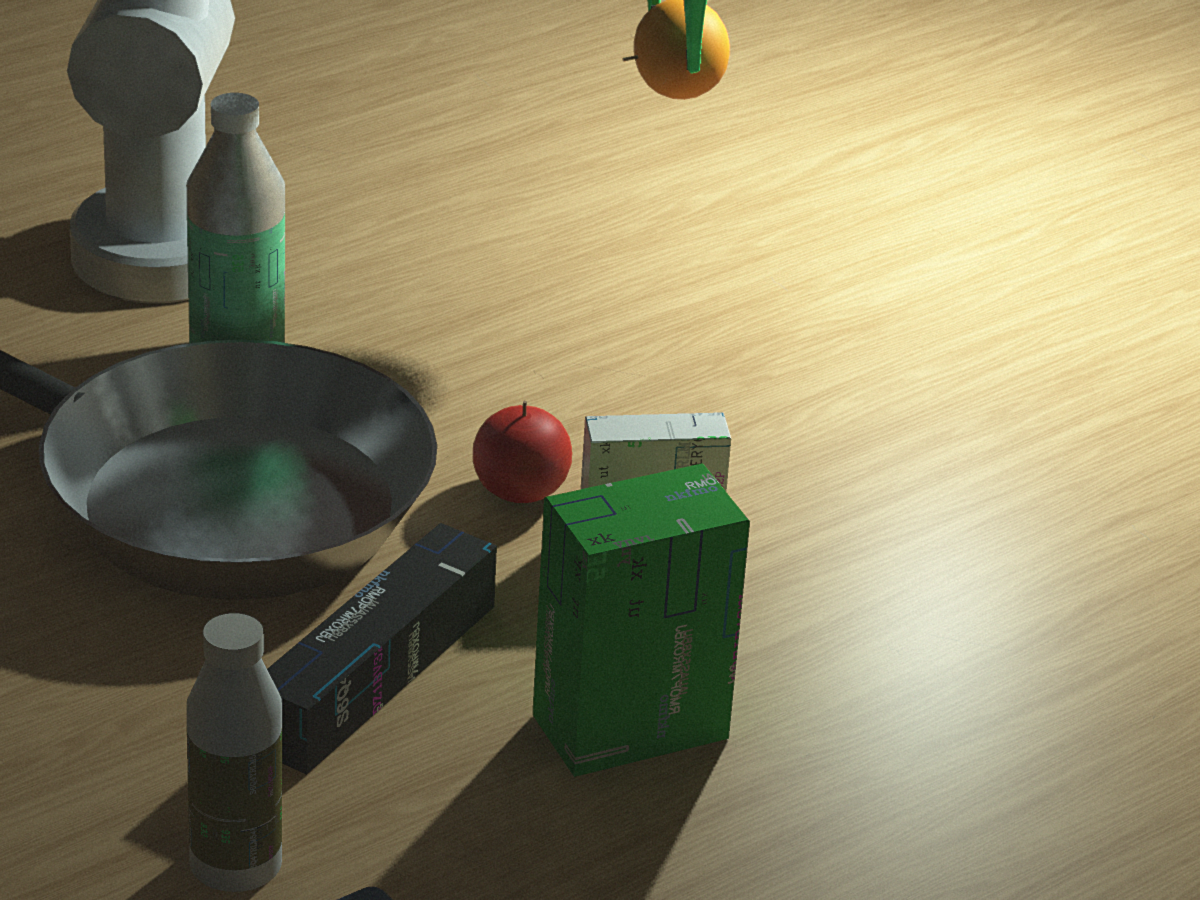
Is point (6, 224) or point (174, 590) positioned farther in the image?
point (6, 224)

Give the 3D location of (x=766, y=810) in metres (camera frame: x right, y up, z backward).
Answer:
(0.091, -0.198, -1.784)

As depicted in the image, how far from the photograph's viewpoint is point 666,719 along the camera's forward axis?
1803 millimetres

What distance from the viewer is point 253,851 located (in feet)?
5.558

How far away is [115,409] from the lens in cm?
203.2

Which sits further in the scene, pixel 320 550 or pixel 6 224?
pixel 6 224

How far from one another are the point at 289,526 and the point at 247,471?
0.064m

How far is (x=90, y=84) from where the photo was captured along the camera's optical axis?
6.902 feet

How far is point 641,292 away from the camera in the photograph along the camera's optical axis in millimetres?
2231

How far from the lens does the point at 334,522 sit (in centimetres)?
198.0

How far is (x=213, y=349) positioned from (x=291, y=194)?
11.01 inches

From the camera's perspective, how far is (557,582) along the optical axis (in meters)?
1.763

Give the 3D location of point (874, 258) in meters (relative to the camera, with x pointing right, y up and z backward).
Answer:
(0.193, 0.135, -2.286)

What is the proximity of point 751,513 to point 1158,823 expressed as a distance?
13.89 inches

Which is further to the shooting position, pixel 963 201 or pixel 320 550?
pixel 963 201

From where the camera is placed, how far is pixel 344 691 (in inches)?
70.55

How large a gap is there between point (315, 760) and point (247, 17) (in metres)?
0.916
